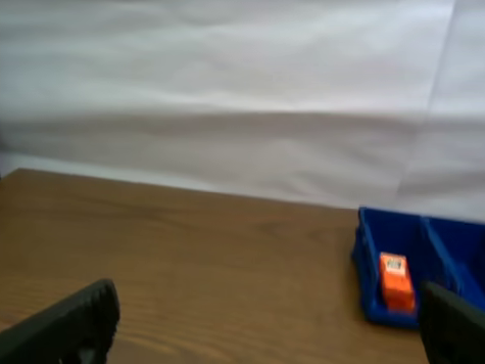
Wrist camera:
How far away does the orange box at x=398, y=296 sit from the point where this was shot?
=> 42 centimetres
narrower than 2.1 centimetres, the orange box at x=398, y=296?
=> no
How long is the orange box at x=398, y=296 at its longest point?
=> 8 centimetres
